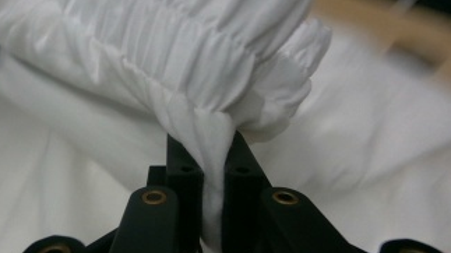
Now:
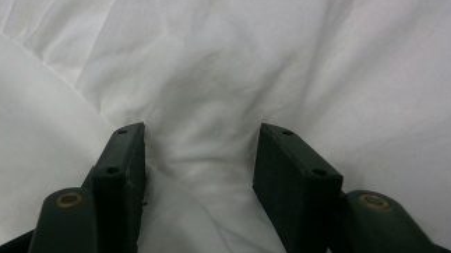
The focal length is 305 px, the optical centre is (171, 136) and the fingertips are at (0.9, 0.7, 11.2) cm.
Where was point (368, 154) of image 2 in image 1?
[343, 158]
